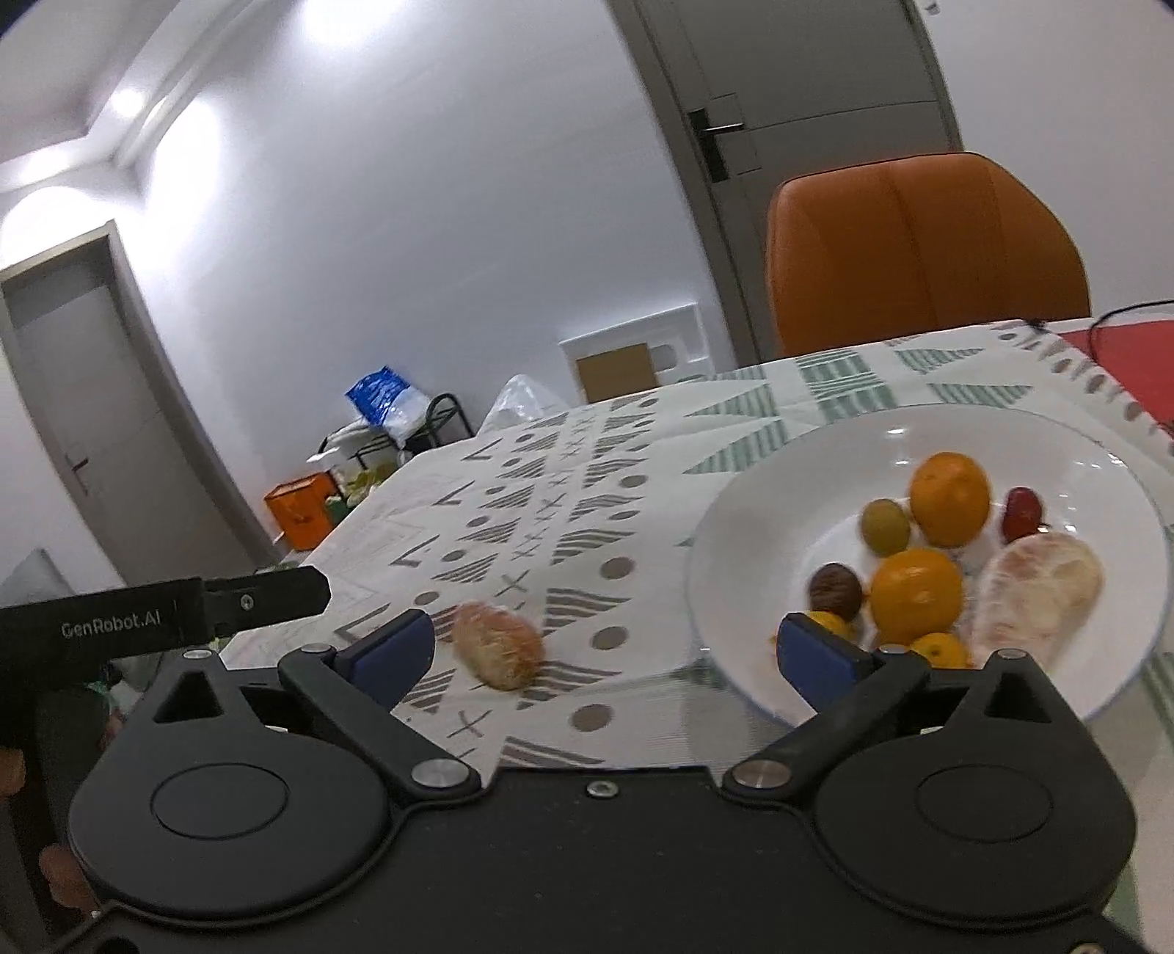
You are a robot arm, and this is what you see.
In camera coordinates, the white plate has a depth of 9.5 inches.
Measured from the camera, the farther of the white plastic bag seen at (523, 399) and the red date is the white plastic bag.
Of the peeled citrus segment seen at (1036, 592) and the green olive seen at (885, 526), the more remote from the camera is the green olive.
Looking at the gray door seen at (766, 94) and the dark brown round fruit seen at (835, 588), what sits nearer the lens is the dark brown round fruit.
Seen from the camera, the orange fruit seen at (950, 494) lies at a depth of 7.9 inches.
